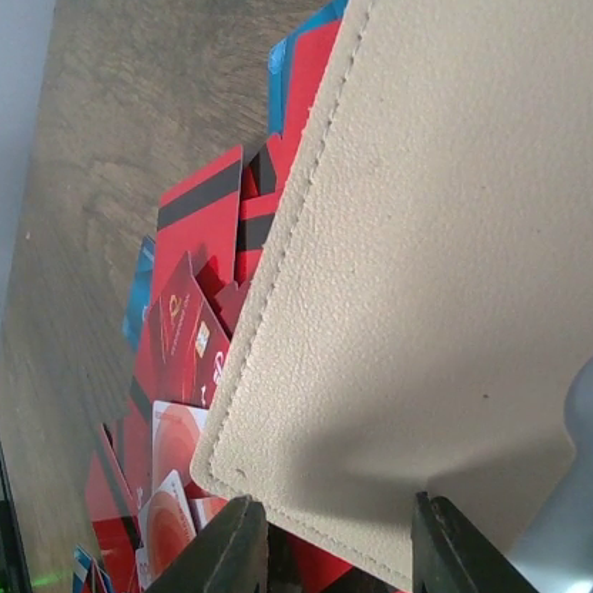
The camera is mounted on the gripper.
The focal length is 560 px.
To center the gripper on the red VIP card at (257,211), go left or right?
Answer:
Left
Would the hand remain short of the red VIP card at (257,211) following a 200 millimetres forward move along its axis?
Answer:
Nope
